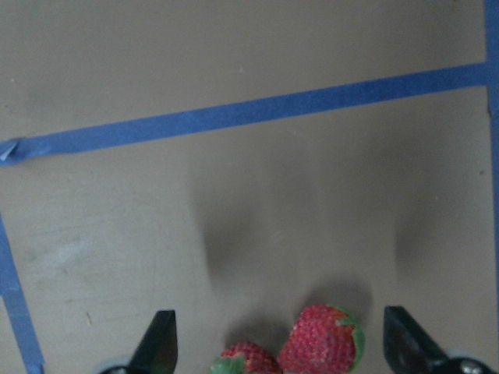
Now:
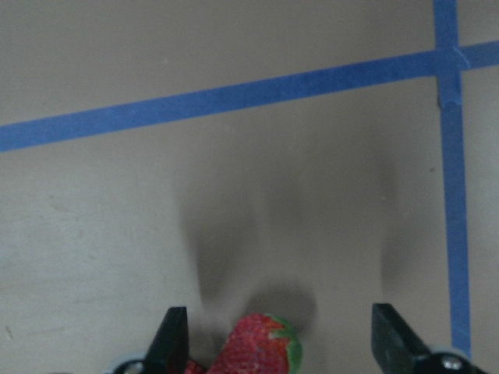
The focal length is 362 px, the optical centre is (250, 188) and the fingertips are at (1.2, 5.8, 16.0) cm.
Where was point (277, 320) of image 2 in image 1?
[340, 309]
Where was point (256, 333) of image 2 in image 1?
[323, 321]
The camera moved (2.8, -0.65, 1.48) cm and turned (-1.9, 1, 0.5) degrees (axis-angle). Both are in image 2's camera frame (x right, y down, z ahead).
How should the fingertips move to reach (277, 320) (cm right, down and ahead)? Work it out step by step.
In image 1: (340, 309)
Lens distortion: small
Without the rotation = (340, 309) rotated by (1.9, -1, -0.5) degrees = (333, 295)
Disparity in x = 333 − 277 = 56 px
Pixels from centre = 333 − 250 = 83 px
Depth = (focal length × move right − pixels from centre × move ahead) / disparity = (362 × 2.8 − 83 × 1.48) / 56 = (1013.6 − 122.84) / 56 = 890.76 / 56 = 15.9 cm
Right of the camera = (x − centre x) × depth / focal length = (277 − 250) × 15.9 / 362 = 1.2 cm
Down from the camera = (y − centre y) × depth / focal length = (320 − 188) × 15.9 / 362 = 5.8 cm
From the fingertips = (right, down, depth) − fingertips = (1.2, 5.8, 15.9) − (1.2, 5.8, 16.0) = (0.0, 0.0, -0.1) cm
Between the fingers? yes
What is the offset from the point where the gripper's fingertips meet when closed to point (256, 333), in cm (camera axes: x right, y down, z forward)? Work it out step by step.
In image 1: (323, 321)
Lens distortion: small
Without the rotation = (323, 321) rotated by (1.9, -1, -0.5) degrees = (317, 307)
Disparity in x = 317 − 256 = 61 px
Pixels from centre = 317 − 250 = 67 px
Depth = (focal length × move right − pixels from centre × move ahead) / disparity = (362 × 2.8 − 67 × 1.48) / 61 = (1013.6 − 99.16) / 61 = 914.44 / 61 = 15.0 cm
Right of the camera = (x − centre x) × depth / focal length = (256 − 250) × 15.0 / 362 = 0.2 cm
Down from the camera = (y − centre y) × depth / focal length = (333 − 188) × 15.0 / 362 = 6.0 cm
From the fingertips = (right, down, depth) − fingertips = (0.2, 6.0, 15.0) − (1.2, 5.8, 16.0) = (-1.0, 0.2, -1.0) cm
Between the fingers? yes
